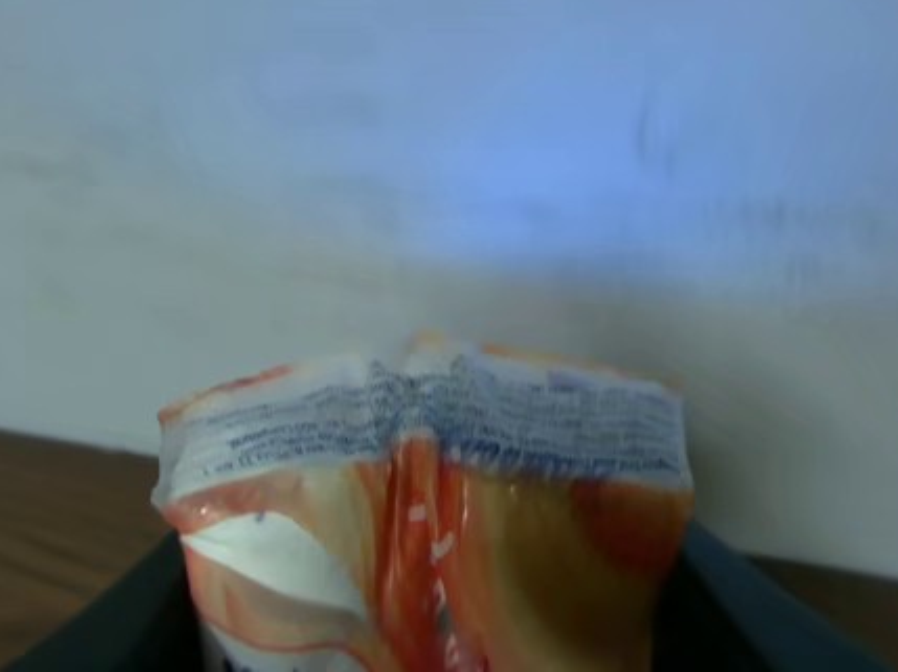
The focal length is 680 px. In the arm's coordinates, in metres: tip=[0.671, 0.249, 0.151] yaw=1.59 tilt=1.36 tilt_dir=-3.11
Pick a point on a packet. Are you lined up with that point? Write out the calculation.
Packet: pixel (423, 503)
Where the gripper would land if lowered vertically: (419, 541)
Offset right in the picture ≈ 0.003 m
Offset up in the picture ≈ -0.014 m, ignoring height (the point only appears above the landing spot because of the viewpoint)
Picture right, in the arm's axes = (cos(yaw), sin(yaw)) = (cos(1.59), sin(1.59)) = (-0.019, 1.000)
Picture up, in the arm's axes = (-sin(yaw), cos(yaw)) = (-1.000, -0.019)
Move = offset right · picture right + offset up · picture up = 0.003 · (-0.019, 1.000) + (-0.014) · (-1.000, -0.019) = (0.014, 0.003) m
New position = tip + move = (0.671, 0.249) + (0.014, 0.003) = (0.685, 0.252) m
Length of the move = √(0.014² + 0.003²) = 0.014 m
Lined up (within 0.02 m)? 0.014 < 0.02, so yes
